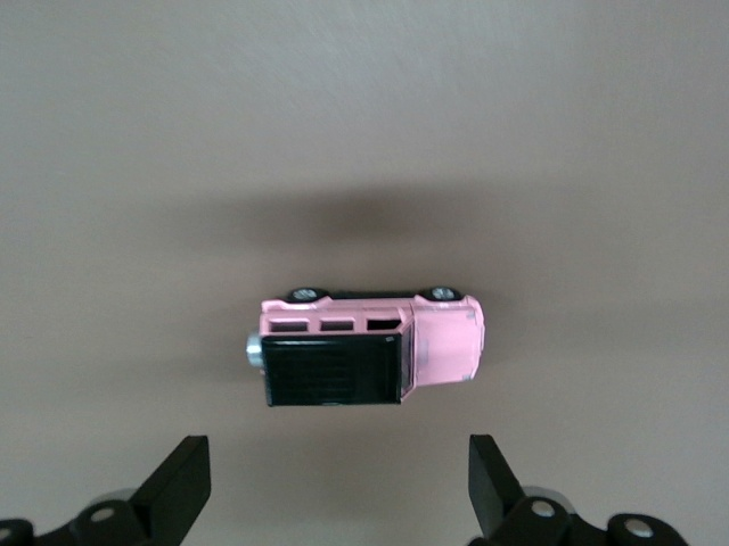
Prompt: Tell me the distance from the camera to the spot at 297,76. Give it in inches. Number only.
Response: 8.8

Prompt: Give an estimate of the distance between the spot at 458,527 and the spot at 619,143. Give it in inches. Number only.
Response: 11.4

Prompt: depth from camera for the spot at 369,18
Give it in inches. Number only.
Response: 8.5

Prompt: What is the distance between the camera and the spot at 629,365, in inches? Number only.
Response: 11.2

